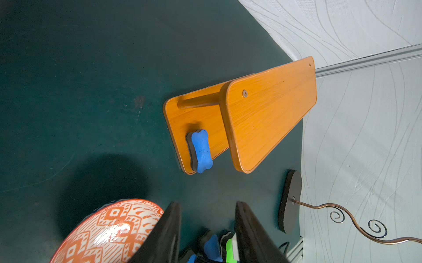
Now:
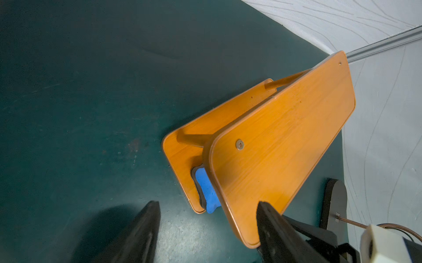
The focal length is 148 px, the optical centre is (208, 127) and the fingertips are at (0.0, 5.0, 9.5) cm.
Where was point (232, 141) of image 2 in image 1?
[240, 89]
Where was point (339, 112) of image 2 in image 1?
[306, 101]
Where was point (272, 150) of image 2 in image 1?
[264, 109]
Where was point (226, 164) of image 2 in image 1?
[235, 104]
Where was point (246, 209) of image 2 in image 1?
[246, 142]
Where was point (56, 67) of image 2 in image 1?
[78, 10]
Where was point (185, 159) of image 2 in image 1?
[182, 123]
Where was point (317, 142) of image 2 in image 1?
[291, 117]
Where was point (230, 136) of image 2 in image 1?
[239, 85]
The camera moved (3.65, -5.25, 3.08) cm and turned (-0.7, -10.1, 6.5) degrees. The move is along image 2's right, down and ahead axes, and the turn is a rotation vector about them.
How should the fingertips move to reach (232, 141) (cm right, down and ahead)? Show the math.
Match in image 1: (240, 89)
Lens distortion: small
With the camera's turn undone = (240, 89) rotated by (0.7, 10.1, -6.5) degrees = (264, 80)
Shift in y = 80 − 141 = -61 px
Pixels from centre = 80 − 127 = -47 px
Depth = (focal length × move down − pixels from centre × move ahead) ÷ shift = (148 × (-5.25) − (-47) × 3.08) ÷ (-61) = (-777 − (-144.76)) ÷ (-61) = -632.24 ÷ (-61) = 10.4 cm
Right of the camera = (x − centre x) × depth ÷ focal length = (232 − 208) × 10.4 ÷ 148 = 1.7 cm
Down from the camera = (y − centre y) × depth ÷ focal length = (141 − 127) × 10.4 ÷ 148 = 1.0 cm
Offset = (right, down, depth) − fingertips = (1.7, 1.0, 10.4) − (0.0, 5.0, 9.5) = (1.7, -4.0, 0.9) cm
Between the fingers? no
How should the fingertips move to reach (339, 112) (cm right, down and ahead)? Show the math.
Match in image 1: (306, 101)
Lens distortion: small
With the camera's turn undone = (306, 101) rotated by (0.7, 10.1, -6.5) degrees = (345, 81)
Shift in y = 81 − 112 = -31 px
Pixels from centre = 81 − 127 = -46 px
Depth = (focal length × move down − pixels from centre × move ahead) ÷ shift = (148 × (-5.25) − (-46) × 3.08) ÷ (-31) = (-777 − (-141.68)) ÷ (-31) = -635.32 ÷ (-31) = 20.5 cm
Right of the camera = (x − centre x) × depth ÷ focal length = (339 − 208) × 20.5 ÷ 148 = 18.1 cm
Down from the camera = (y − centre y) × depth ÷ focal length = (112 − 127) × 20.5 ÷ 148 = -2.1 cm
Offset = (right, down, depth) − fingertips = (18.1, -2.1, 20.5) − (0.0, 5.0, 9.5) = (18.1, -7.1, 11.0) cm
Between the fingers? no
